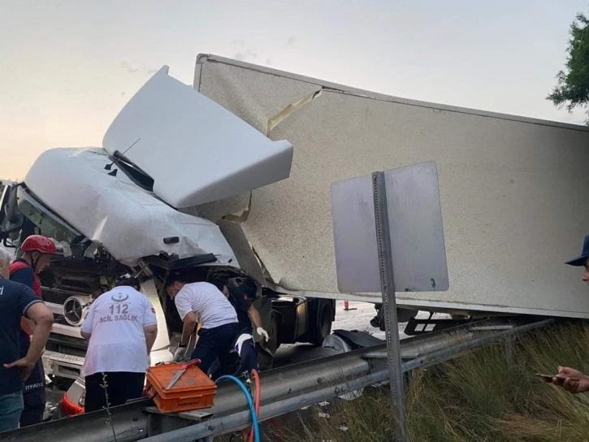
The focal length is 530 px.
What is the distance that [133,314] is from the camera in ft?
11.6

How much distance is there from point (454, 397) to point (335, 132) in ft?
9.35

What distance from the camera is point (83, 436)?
2.19m

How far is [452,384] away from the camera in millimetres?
4019

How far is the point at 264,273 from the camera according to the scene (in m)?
4.96

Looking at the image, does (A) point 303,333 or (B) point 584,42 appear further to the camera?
(A) point 303,333

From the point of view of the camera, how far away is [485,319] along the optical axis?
5.44m

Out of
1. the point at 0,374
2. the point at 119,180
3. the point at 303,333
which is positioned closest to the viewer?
the point at 0,374

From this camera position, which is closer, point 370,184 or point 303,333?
point 370,184

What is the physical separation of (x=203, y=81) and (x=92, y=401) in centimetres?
333

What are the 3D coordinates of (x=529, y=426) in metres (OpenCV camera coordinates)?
(1.39, 1.22, 3.17)

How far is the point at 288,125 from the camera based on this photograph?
17.9ft

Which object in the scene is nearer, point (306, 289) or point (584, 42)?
point (306, 289)

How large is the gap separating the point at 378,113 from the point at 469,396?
3088mm

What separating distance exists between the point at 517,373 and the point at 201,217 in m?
3.00

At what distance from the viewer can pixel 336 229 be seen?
3269mm

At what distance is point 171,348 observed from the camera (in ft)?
14.9

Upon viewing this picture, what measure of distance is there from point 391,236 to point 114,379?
1.99 meters

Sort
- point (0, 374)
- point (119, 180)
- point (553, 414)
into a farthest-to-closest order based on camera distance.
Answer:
point (119, 180) → point (553, 414) → point (0, 374)

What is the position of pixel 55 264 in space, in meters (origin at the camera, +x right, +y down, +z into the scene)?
(-2.29, 0.42, 5.12)

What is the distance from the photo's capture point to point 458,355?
4.37 metres

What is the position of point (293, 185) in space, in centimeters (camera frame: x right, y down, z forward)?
(-1, -35, 536)

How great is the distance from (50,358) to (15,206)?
1.57m
